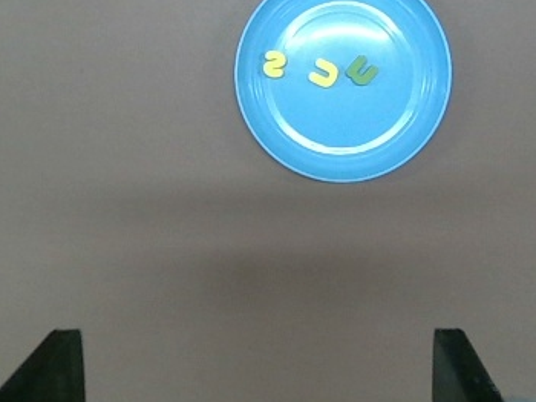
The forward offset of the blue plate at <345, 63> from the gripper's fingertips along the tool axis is 40.1cm.
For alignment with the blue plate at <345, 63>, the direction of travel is right.
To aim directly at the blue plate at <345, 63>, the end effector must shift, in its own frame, up.
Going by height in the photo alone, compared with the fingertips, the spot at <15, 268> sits higher.
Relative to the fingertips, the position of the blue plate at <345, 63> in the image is higher.
